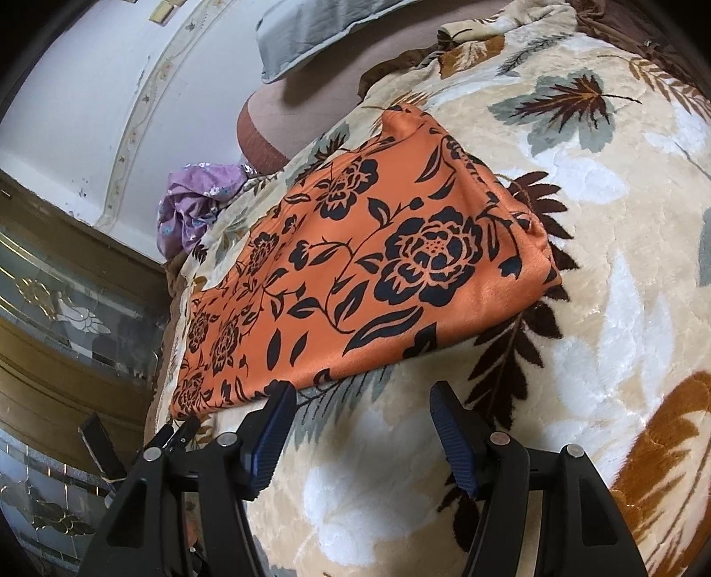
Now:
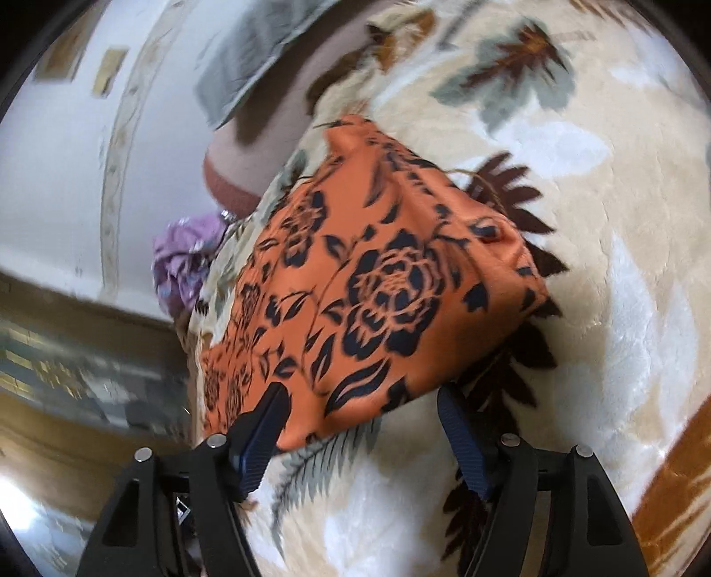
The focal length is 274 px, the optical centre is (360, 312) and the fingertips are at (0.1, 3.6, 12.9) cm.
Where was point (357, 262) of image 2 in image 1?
[399, 225]
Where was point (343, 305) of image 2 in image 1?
[381, 257]
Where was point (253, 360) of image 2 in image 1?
[264, 299]
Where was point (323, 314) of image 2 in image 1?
[357, 263]
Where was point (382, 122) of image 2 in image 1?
[439, 118]
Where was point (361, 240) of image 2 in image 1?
[406, 208]
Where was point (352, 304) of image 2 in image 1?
[389, 258]
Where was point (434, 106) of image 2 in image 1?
[488, 119]
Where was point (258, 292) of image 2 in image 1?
[276, 241]
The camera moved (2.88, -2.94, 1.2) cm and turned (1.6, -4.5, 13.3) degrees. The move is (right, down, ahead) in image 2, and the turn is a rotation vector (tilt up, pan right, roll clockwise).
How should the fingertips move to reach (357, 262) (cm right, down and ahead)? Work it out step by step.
Same point in image 1: (399, 225)
Lens distortion: small
Without the rotation = (399, 225) rotated by (-1.6, 4.5, -13.3) degrees = (400, 223)
Disparity in x = 400 − 357 = 43 px
Pixels from centre = 400 − 360 = 40 px
Depth = (focal length × move right − pixels from centre × move ahead) ÷ disparity = (274 × 2.88 − 40 × 1.2) ÷ 43 = (789.12 − 48) ÷ 43 = 741.12 ÷ 43 = 17.2 cm
Right of the camera = (x − centre x) × depth ÷ focal length = (357 − 360) × 17.2 ÷ 274 = -0.2 cm
Down from the camera = (y − centre y) × depth ÷ focal length = (262 − 312) × 17.2 ÷ 274 = -3.1 cm
Offset = (right, down, depth) − fingertips = (-0.2, -3.1, 17.2) − (0.1, 3.6, 12.9) = (-0.3, -6.7, 4.3) cm
Between the fingers? no
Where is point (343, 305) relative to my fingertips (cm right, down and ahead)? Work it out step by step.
Same point in image 1: (381, 257)
Lens distortion: small
Without the rotation = (381, 257) rotated by (-1.6, 4.5, -13.3) degrees = (390, 259)
Disparity in x = 390 − 343 = 47 px
Pixels from centre = 390 − 360 = 30 px
Depth = (focal length × move right − pixels from centre × move ahead) ÷ disparity = (274 × 2.88 − 30 × 1.2) ÷ 47 = (789.12 − 36) ÷ 47 = 753.12 ÷ 47 = 16.0 cm
Right of the camera = (x − centre x) × depth ÷ focal length = (343 − 360) × 16.0 ÷ 274 = -1.0 cm
Down from the camera = (y − centre y) × depth ÷ focal length = (305 − 312) × 16.0 ÷ 274 = -0.4 cm
Offset = (right, down, depth) − fingertips = (-1.0, -0.4, 16.0) − (0.1, 3.6, 12.9) = (-1.1, -4.0, 3.1) cm
Between the fingers? no
